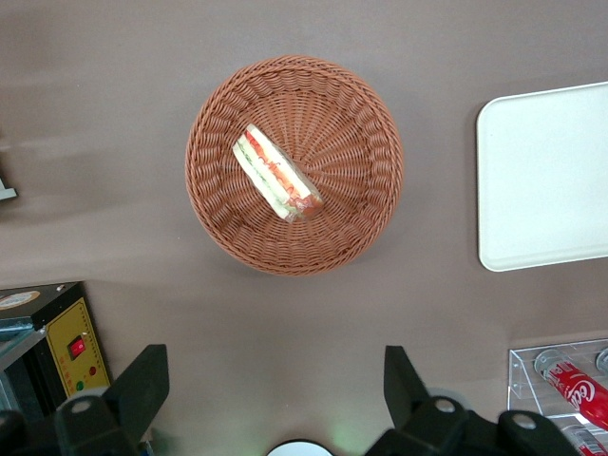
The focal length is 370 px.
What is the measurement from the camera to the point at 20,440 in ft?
0.318

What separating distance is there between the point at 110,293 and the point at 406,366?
0.591 metres

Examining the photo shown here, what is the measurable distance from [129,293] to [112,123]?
0.266 metres

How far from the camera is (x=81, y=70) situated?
1.661ft

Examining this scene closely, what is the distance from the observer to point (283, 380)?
647 mm

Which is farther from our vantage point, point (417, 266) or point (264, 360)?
point (264, 360)

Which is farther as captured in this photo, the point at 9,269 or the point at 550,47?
the point at 9,269

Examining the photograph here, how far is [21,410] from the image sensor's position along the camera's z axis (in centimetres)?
47.2

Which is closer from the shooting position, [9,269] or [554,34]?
[554,34]

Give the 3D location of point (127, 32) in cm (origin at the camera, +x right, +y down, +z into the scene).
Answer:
(-24.1, -27.0, 49.4)

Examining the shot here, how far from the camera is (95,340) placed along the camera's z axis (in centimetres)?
60.0

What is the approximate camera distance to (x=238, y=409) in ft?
2.176

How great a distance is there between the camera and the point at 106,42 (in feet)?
1.630

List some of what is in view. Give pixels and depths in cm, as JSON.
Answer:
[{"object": "cream tray", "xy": [546, 175], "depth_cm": 55.0}, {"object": "yellow panel", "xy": [57, 346], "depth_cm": 51.1}, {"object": "round reddish-brown basket", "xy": [362, 208], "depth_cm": 54.2}, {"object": "sandwich", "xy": [278, 173], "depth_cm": 45.0}]

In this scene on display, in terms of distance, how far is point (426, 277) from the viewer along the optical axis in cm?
59.6

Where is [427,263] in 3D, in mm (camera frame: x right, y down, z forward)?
(193, 49, 590)

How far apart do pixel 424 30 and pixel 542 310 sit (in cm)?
48.3

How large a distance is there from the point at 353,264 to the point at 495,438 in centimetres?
49.3
